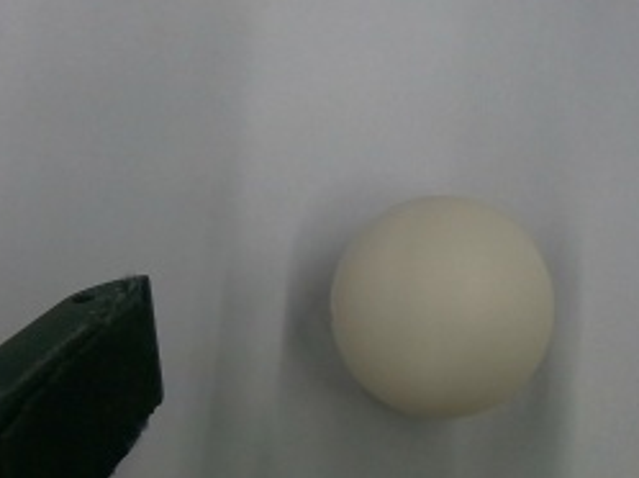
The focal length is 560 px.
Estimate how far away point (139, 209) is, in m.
0.13
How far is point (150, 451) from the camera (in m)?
0.12
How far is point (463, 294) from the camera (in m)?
0.09
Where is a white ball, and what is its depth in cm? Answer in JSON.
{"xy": [442, 296], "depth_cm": 8.9}
